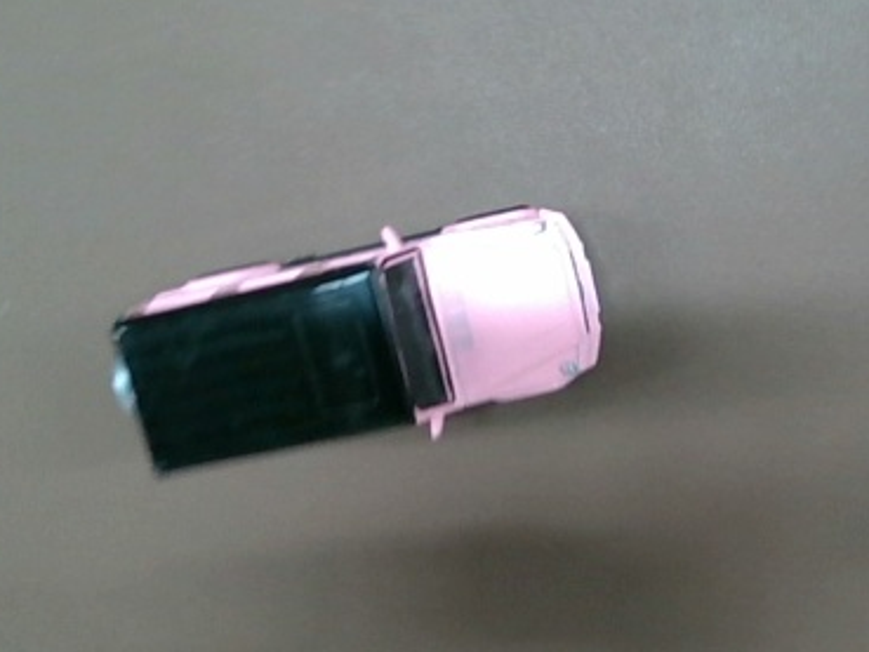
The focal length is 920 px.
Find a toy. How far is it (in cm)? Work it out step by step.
Pixel: (453, 318)
Edge pixels: (113, 380), (596, 303)
Size in pixels = sqrt((596 - 113)**2 + (380 - 303)**2) = 489 px
True size ~ 12.8 cm
Distance = focal length * true size / size in pixels = 920 * 12.8 / 489 = 24.1 cm
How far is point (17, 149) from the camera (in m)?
0.272
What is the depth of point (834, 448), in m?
0.275
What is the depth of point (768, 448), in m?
0.276
